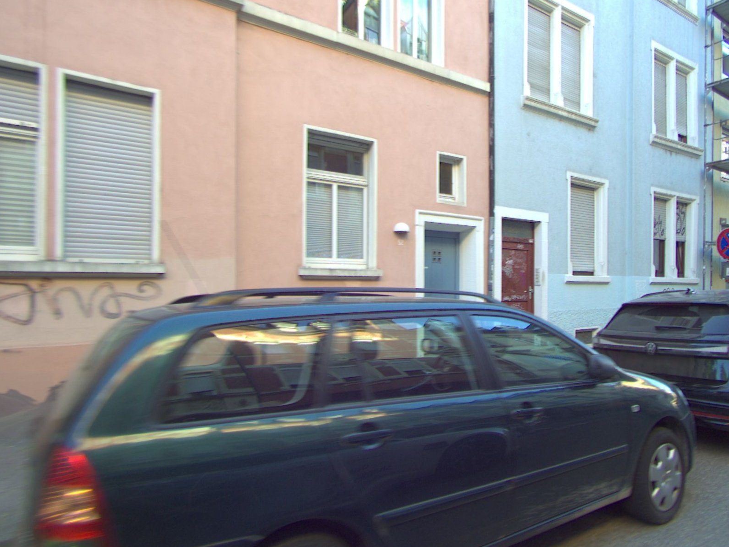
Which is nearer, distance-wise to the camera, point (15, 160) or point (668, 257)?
point (15, 160)

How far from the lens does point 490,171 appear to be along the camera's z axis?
8139mm

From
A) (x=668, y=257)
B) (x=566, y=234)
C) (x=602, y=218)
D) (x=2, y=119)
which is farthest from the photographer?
(x=668, y=257)

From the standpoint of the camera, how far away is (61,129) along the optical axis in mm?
5025

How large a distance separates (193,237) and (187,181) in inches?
25.5

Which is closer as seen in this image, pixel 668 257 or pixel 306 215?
pixel 306 215

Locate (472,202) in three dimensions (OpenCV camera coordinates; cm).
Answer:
(192, -122, 800)

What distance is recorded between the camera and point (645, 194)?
10.7 m

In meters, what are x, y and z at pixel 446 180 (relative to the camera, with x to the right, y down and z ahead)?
(1.53, -1.66, 8.36)

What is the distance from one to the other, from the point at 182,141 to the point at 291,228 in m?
1.69

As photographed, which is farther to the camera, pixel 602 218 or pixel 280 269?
pixel 602 218

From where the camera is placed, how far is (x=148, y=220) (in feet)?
17.9

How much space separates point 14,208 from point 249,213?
7.96 ft

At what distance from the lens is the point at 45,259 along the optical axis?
187 inches

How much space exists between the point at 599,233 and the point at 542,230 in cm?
205

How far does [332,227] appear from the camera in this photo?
270 inches

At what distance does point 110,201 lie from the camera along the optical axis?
525cm

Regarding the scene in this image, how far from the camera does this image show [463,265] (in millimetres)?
8231

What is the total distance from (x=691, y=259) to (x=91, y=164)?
13.6 meters

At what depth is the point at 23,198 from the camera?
4.98 m

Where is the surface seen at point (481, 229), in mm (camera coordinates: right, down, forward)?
(2144, -772, 8155)

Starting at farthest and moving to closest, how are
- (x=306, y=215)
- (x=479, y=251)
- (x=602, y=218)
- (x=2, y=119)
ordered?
1. (x=602, y=218)
2. (x=479, y=251)
3. (x=306, y=215)
4. (x=2, y=119)

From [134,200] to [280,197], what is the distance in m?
1.76
